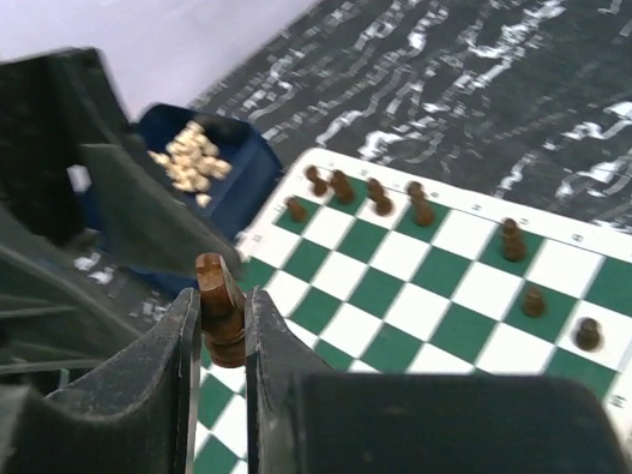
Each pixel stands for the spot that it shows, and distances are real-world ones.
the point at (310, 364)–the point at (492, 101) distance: 17.7 inches
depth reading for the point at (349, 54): 23.4 inches
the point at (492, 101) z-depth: 19.2 inches
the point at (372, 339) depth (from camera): 16.0 inches
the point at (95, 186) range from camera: 8.8 inches
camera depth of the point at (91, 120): 8.2 inches
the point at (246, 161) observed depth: 19.3 inches
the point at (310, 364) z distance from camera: 3.6 inches
